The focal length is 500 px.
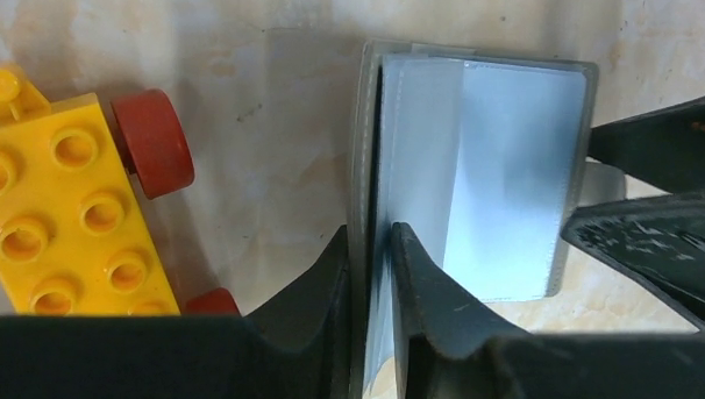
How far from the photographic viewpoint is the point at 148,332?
3.5 cm

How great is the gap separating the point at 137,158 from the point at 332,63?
7.1 cm

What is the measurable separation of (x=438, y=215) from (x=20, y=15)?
0.438 feet

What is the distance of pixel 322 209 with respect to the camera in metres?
0.18

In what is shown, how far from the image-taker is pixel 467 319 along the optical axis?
8.1 centimetres

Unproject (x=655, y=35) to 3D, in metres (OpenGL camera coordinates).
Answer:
(0.151, 0.082, -0.237)

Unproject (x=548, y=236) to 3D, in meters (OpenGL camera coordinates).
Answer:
(0.082, -0.015, -0.207)

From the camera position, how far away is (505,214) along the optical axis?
0.20 m

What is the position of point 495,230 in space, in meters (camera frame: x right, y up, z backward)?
(0.057, -0.012, -0.198)

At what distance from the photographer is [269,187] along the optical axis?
167mm

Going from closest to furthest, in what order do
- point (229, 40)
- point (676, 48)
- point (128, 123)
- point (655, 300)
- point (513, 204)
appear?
1. point (128, 123)
2. point (229, 40)
3. point (513, 204)
4. point (676, 48)
5. point (655, 300)

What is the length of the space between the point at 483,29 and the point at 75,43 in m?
0.14

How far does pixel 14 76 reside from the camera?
10.3 centimetres

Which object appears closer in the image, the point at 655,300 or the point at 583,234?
the point at 583,234

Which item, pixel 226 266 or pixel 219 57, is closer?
pixel 219 57

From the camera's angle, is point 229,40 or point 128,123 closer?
point 128,123

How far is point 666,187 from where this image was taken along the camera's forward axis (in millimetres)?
203

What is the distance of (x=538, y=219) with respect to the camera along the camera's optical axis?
0.20 m

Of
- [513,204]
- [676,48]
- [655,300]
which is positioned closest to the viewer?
[513,204]

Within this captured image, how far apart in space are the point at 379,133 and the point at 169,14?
68mm

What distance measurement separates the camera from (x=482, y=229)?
0.20 m

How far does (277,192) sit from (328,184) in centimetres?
1.9

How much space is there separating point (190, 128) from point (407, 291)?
0.09 m
